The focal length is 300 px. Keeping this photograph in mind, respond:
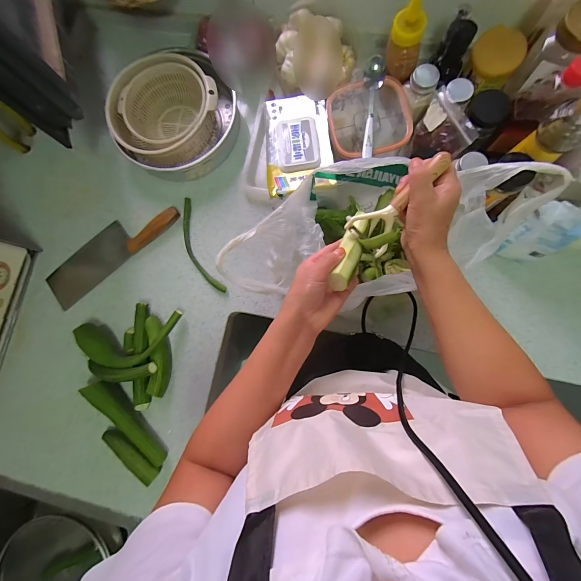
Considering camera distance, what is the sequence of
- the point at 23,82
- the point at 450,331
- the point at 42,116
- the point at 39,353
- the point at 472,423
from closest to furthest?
the point at 472,423
the point at 450,331
the point at 23,82
the point at 42,116
the point at 39,353

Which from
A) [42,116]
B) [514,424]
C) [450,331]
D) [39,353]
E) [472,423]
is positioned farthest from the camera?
[39,353]

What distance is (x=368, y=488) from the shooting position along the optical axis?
215 mm

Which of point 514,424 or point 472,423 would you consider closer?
point 472,423

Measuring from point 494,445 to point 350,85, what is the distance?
1.856ft

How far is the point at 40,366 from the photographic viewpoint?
612 millimetres

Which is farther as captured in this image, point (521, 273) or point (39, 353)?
point (39, 353)

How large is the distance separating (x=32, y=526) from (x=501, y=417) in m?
0.989

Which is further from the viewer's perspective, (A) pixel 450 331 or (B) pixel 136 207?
(B) pixel 136 207

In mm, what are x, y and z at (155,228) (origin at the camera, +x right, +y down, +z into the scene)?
(-277, -127, 613)

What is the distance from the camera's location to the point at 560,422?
273mm

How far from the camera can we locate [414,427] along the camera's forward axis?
25.8cm

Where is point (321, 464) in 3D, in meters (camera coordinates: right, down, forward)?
(0.022, 0.125, 0.214)

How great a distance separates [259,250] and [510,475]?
49.1cm

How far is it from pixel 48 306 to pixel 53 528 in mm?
551

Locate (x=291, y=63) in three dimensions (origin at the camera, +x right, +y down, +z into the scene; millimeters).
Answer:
(2, -409, 537)

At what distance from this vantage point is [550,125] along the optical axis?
392 millimetres

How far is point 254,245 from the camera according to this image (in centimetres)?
60.0

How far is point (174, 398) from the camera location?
22.60 inches

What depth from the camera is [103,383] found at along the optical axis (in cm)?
55.1

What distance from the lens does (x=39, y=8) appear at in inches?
19.12

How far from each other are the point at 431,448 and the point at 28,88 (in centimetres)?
68.1

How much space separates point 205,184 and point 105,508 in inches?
26.38
